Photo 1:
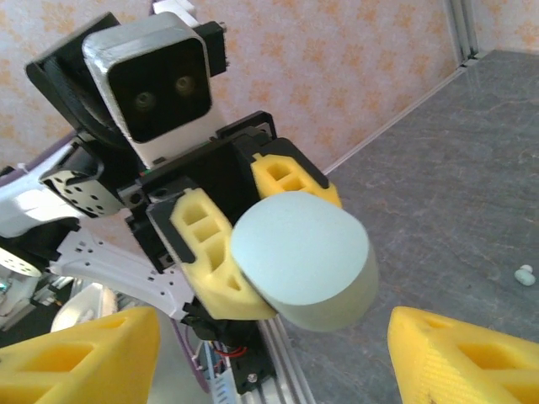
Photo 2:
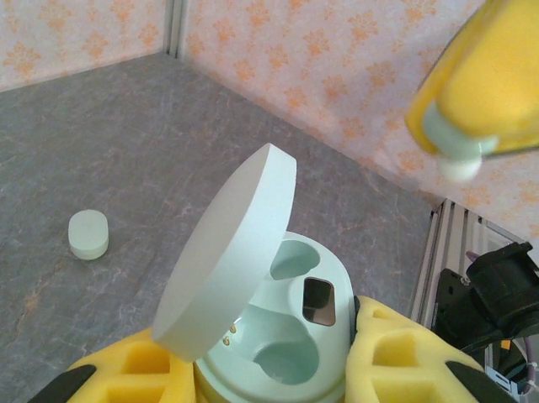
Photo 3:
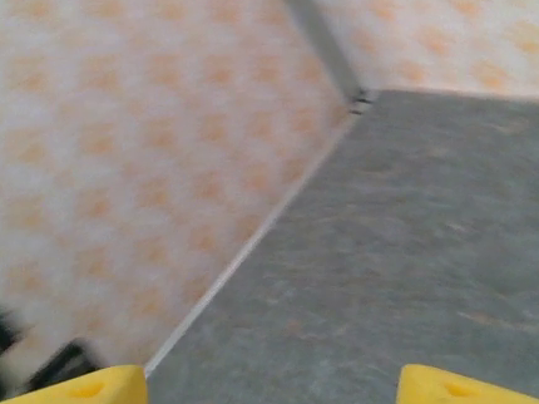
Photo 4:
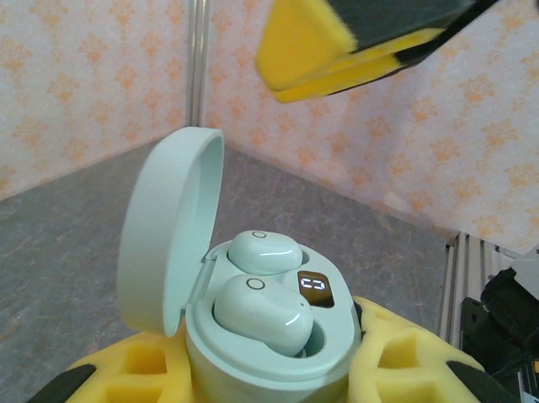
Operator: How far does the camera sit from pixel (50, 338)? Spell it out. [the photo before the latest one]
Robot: Seventy-four centimetres
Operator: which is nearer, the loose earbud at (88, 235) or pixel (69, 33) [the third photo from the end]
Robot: The loose earbud at (88, 235)
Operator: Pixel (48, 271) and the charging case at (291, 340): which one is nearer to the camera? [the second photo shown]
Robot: The charging case at (291, 340)
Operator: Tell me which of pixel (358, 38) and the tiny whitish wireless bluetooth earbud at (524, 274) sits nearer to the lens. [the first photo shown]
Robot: The tiny whitish wireless bluetooth earbud at (524, 274)
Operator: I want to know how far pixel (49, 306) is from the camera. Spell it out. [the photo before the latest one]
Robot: Seventy-three centimetres
